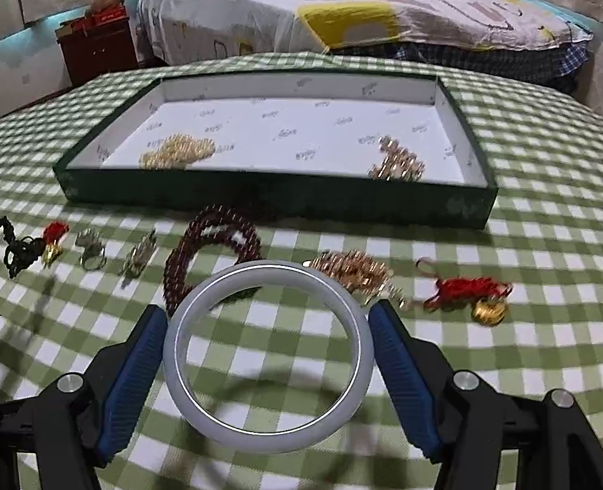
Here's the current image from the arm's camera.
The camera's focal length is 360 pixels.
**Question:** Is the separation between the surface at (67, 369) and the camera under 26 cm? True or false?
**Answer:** true

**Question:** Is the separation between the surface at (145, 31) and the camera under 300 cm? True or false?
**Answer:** true

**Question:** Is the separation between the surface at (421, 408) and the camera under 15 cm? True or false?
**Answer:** true

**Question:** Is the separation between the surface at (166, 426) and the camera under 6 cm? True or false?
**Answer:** false

